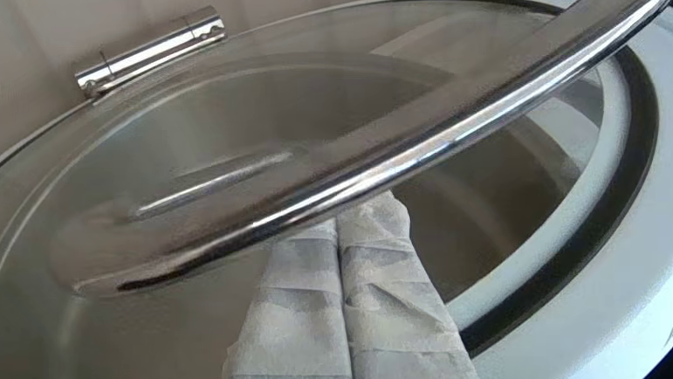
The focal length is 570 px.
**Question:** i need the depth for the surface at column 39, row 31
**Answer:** That's 375 millimeters.

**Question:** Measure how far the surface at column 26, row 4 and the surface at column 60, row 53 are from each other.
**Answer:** That's roughly 40 millimeters.

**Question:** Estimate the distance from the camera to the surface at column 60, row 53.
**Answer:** About 390 millimeters from the camera.

